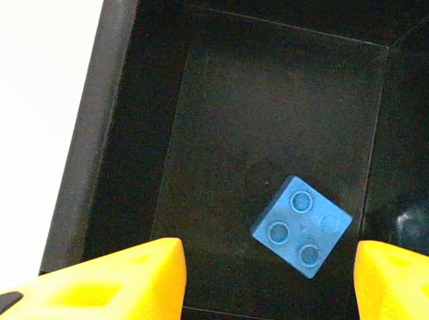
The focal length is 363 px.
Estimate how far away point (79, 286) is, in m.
0.07
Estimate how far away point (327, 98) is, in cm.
17.8
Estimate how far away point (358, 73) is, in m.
0.18
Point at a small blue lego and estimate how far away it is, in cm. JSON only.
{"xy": [302, 227], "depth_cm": 15.3}
